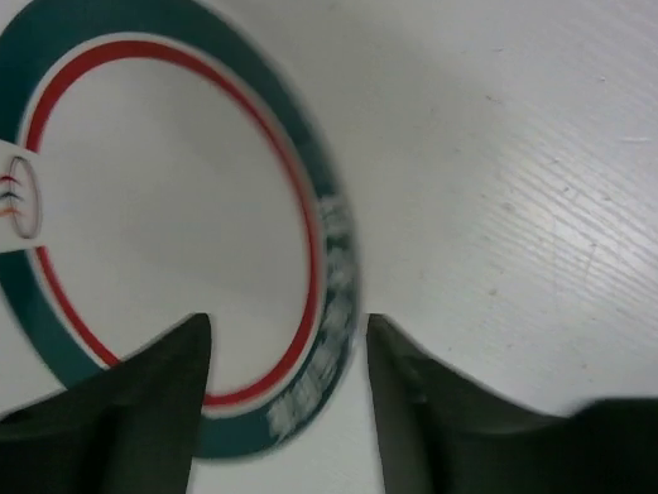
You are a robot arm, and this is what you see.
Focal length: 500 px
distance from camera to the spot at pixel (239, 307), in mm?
232 millimeters
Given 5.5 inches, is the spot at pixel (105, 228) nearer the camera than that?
No
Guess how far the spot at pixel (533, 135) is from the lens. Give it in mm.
187 millimeters
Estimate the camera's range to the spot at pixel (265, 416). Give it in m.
0.247 meters
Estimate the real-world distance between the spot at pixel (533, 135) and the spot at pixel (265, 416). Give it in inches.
7.0 inches
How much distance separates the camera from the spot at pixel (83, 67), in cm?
21.2 centimeters
